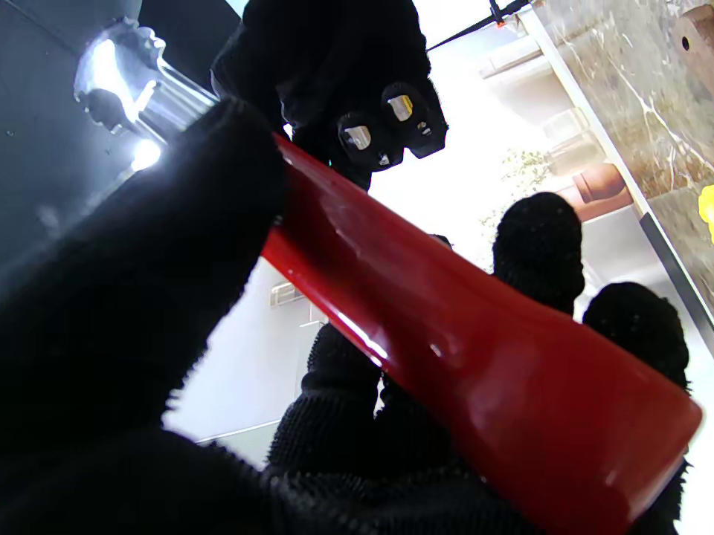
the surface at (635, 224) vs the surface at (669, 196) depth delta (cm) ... 17.0
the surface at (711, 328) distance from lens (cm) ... 46.2
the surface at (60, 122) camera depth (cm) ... 214.2
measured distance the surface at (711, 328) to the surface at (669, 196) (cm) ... 17.3
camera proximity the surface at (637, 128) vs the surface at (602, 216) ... surface at (637, 128)
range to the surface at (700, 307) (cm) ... 47.8
